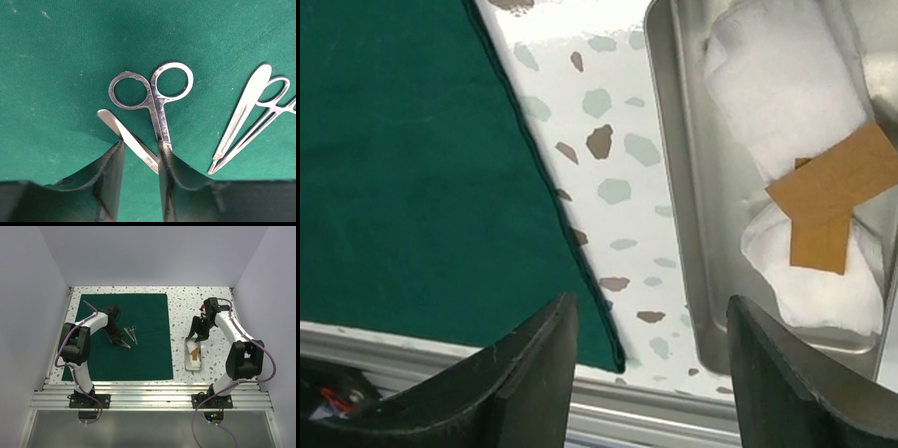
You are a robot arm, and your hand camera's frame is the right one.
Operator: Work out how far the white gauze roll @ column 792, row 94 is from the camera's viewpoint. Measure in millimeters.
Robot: The camera is 188 mm from the white gauze roll @ column 792, row 94.
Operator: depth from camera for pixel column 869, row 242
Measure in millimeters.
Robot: 220 mm or so.
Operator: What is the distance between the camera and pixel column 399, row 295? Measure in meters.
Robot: Its depth is about 0.419 m.
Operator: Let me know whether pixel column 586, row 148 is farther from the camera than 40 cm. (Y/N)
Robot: N.
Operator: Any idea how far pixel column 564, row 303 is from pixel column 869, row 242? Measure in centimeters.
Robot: Straight line: 14.8 cm.
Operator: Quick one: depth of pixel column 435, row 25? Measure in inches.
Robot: Pixel column 435, row 25 sits about 9.5 in away.
